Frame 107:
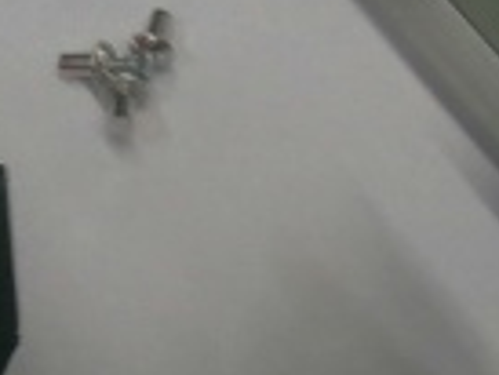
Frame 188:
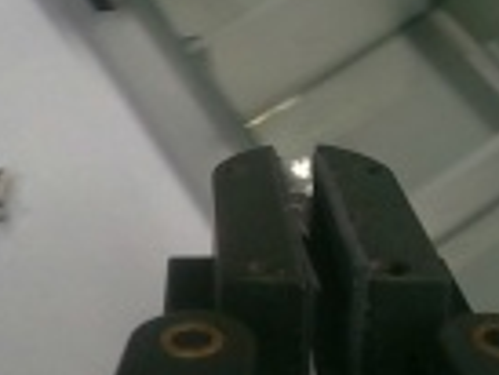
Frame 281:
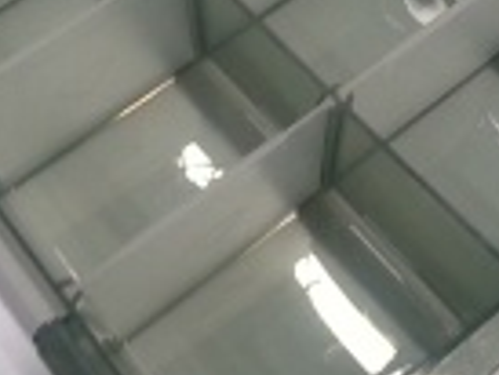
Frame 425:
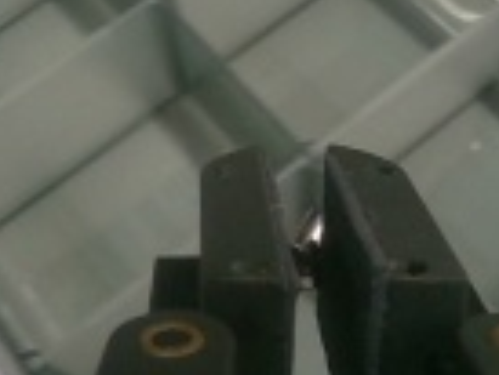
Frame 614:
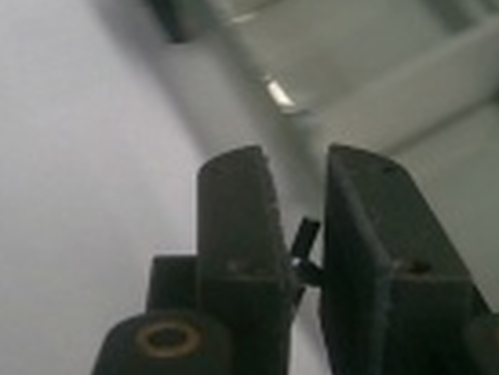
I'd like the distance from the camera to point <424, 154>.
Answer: 17.8 cm
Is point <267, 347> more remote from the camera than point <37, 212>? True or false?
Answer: False
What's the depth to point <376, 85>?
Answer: 14.0 cm
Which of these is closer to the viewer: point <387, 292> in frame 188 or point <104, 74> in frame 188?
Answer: Point <387, 292> in frame 188
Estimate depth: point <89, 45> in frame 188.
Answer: 20.4 cm
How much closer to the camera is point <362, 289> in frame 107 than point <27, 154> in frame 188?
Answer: 5.1 cm
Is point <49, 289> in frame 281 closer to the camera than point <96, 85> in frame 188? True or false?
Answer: True
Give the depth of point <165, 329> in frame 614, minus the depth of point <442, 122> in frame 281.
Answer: -12.2 cm
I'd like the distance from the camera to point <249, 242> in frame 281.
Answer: 18.0 cm
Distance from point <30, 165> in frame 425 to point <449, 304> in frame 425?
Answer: 12.5 cm
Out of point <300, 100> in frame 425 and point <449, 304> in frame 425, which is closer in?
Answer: Point <449, 304> in frame 425
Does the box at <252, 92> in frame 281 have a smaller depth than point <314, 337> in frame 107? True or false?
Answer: False
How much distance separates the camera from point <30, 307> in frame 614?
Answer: 17.2 cm
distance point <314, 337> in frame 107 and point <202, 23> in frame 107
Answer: 6.8 cm
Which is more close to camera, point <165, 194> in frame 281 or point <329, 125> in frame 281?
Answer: Point <329, 125> in frame 281
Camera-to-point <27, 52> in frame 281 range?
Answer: 15.8 cm
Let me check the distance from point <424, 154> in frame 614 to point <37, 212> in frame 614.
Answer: 8.8 cm
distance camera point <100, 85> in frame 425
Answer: 17.3 cm
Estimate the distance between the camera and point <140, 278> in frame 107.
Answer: 14.6 cm
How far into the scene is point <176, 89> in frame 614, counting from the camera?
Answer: 18.9 cm
